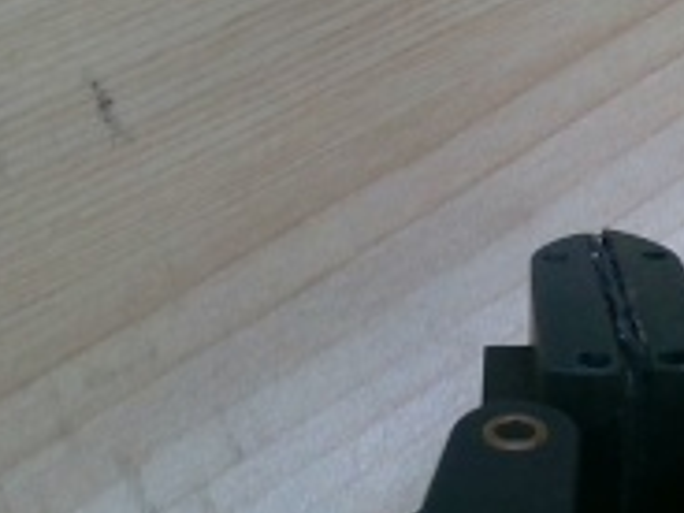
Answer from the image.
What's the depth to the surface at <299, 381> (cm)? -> 14 cm
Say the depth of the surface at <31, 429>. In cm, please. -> 14 cm
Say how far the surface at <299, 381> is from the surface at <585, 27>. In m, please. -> 0.08 m
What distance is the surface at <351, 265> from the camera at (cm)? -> 14 cm
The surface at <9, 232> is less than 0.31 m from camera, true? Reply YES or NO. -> YES
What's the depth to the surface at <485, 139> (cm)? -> 14 cm
